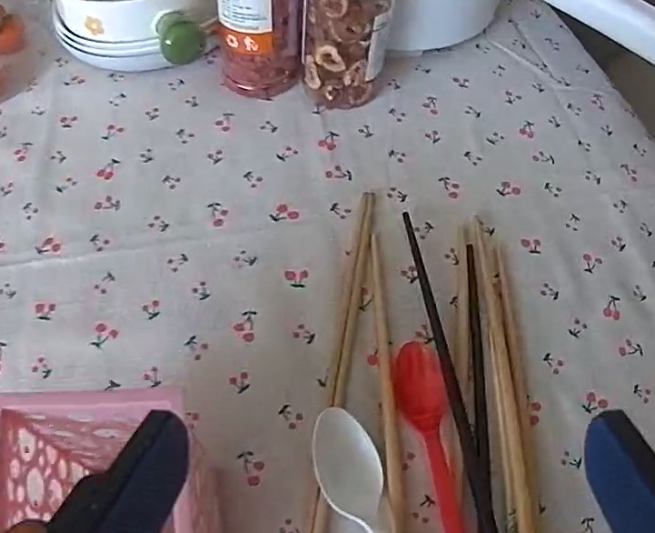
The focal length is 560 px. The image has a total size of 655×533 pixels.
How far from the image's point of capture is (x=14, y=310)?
0.959 ft

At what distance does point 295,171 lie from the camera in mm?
354

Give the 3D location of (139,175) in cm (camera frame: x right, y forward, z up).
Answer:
(-12.3, 34.6, 5.8)

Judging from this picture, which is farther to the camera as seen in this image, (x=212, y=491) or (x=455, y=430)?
(x=455, y=430)

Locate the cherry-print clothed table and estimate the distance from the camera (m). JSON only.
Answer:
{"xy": [191, 206], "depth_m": 0.336}

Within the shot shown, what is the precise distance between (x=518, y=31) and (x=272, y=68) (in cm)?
23.8

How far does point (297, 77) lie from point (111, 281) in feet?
0.648

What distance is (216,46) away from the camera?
0.413 metres

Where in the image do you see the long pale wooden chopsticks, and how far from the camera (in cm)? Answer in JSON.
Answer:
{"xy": [347, 315], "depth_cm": 30.2}

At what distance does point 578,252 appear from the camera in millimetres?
335

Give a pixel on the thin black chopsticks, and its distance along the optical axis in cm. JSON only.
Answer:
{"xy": [454, 397], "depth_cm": 27.2}

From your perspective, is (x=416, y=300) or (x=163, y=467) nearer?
(x=163, y=467)

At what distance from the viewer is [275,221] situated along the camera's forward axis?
33.5cm

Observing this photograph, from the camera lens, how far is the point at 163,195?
13.36 inches

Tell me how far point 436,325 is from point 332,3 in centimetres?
20.0

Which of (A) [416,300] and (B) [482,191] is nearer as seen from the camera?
(A) [416,300]

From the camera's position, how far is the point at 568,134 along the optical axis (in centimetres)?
39.0

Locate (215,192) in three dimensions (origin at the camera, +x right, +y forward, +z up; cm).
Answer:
(-7.0, 34.3, 4.6)

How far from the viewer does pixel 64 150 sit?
1.161ft

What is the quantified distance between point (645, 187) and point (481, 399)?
8.74 inches

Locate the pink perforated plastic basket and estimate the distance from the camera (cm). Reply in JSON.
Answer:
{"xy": [45, 469], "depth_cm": 19.4}

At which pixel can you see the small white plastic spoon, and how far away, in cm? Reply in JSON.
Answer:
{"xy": [350, 469], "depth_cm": 25.6}
